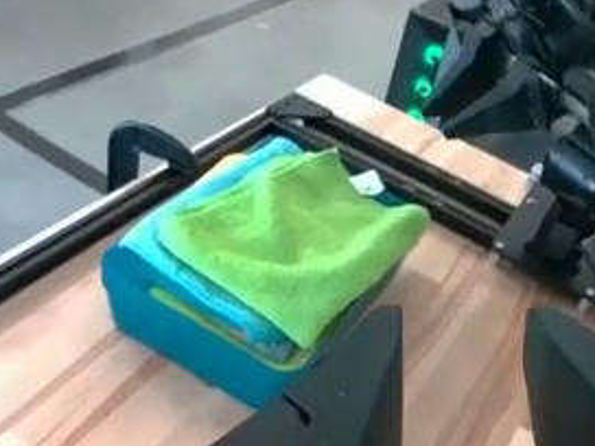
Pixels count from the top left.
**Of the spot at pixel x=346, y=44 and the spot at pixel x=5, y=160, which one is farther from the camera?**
The spot at pixel x=346, y=44.

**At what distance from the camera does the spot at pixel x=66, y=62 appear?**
2600 mm.

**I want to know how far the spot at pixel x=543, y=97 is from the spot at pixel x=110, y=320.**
400 mm.

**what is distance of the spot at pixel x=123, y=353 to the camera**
598 mm.

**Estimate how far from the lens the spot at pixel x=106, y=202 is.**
719 mm.

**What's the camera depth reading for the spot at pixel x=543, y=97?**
534 mm.

